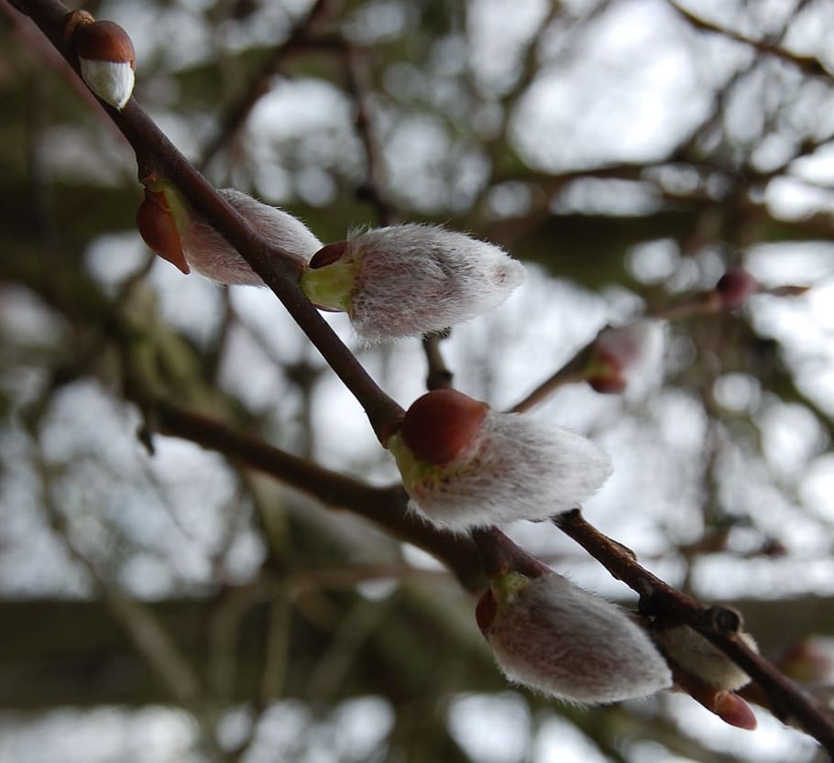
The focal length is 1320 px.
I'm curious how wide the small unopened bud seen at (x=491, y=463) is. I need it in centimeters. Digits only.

0.8

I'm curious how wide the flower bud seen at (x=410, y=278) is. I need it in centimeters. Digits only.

0.9

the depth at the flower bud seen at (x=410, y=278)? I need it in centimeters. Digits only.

10.2

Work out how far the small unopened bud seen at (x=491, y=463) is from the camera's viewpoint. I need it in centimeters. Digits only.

9.5

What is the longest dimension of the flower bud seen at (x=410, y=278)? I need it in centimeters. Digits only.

1.7

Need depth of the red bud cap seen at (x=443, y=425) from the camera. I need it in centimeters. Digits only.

9.5

